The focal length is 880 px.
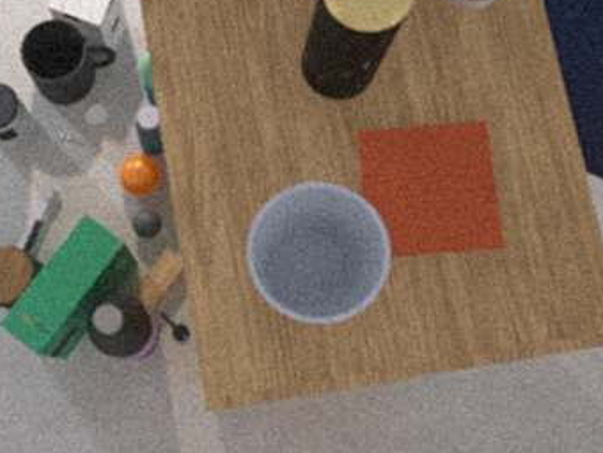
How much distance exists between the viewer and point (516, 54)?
654mm

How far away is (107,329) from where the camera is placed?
0.916m

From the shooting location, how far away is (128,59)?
1.280 m

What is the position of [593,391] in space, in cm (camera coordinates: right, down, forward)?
(39.1, 22.4, 126.4)

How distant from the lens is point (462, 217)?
62.2 centimetres

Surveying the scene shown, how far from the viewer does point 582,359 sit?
127.0cm

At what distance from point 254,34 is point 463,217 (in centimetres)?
19.6

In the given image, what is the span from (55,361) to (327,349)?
0.699 m

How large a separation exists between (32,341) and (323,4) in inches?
25.23

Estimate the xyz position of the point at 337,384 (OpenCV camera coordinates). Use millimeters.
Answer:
(23, 106, 601)

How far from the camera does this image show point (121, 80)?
1273mm

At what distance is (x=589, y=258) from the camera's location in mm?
634

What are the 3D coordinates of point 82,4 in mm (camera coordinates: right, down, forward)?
(-292, -297, 1149)

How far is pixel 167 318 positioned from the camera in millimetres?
1218

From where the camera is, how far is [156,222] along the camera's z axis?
1206 millimetres

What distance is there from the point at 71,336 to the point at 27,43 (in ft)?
1.343
